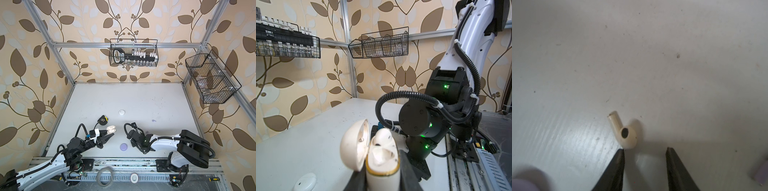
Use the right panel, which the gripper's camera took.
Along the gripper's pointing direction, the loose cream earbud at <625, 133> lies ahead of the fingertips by 1.2 centimetres.
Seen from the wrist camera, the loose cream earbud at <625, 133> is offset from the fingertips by 1.5 centimetres to the left.
